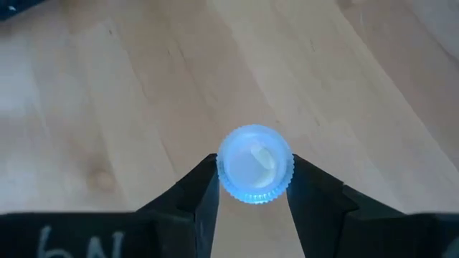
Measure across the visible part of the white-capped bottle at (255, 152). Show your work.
Physical size ~ 3.1 cm
Endpoints: (255, 125), (255, 203)
Size in pixels = 203 - 125 = 78 px
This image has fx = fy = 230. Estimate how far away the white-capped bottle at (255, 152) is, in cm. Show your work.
Distance = focal length * physical size / size in pixels = 230 * 3.1 / 78 = 9.1 cm
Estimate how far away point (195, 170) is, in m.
0.09
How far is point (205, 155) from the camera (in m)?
0.19
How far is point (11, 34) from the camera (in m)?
0.24
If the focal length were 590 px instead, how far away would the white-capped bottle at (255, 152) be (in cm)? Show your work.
Distance = focal length * physical size / size in pixels = 590 * 3.1 / 78 = 23.4 cm
